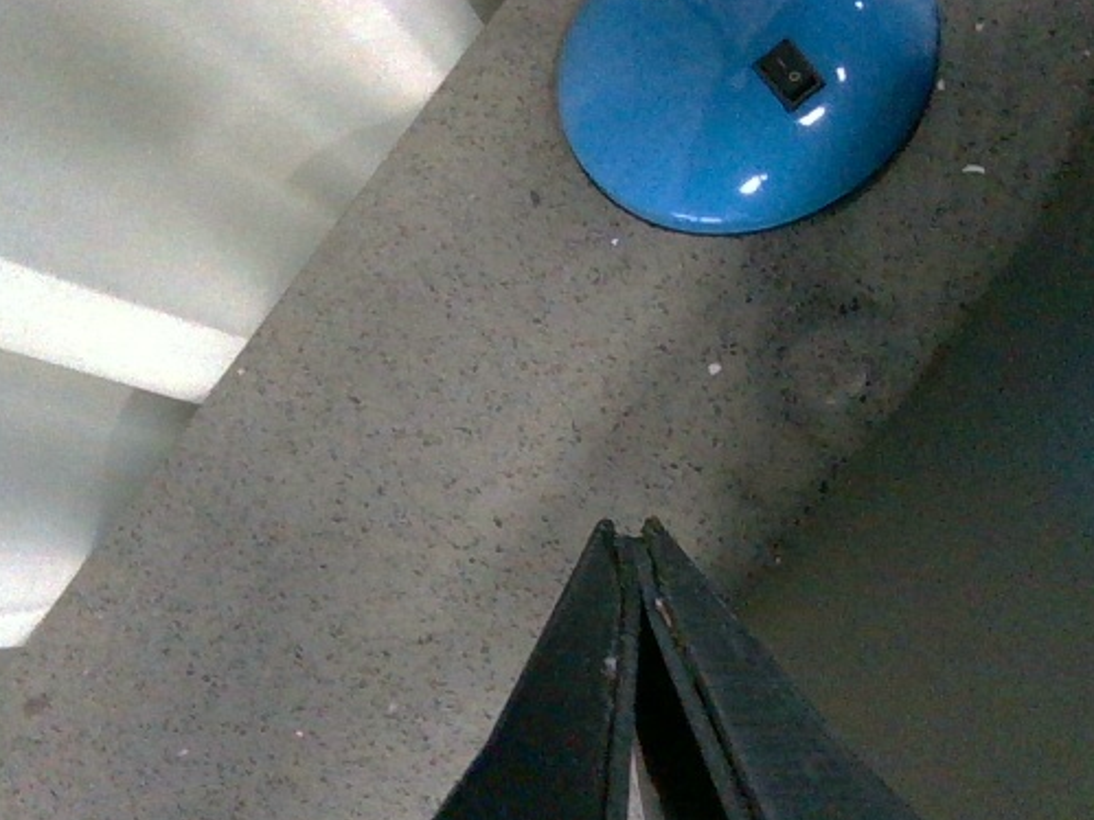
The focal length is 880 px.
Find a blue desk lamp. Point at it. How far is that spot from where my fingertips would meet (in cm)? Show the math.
Where the fingertips would meet: pixel (612, 553), depth ≈ 10.2 cm
Blue desk lamp: pixel (748, 64), depth ≈ 30.1 cm
Forward = object depth - fingertip depth = 30.1 - 10.2 = 19.9 cm
Right of the fingertips ≈ 6.5 cm
Down from the fingertips ≈ -12.6 cm
Total distance = √(forward² + right² + down²) = √(19.9² + 6.5² + (-12.6)²) = 24.4 cm
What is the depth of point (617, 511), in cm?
30.3
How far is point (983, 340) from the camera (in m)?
0.268
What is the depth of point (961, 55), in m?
0.298
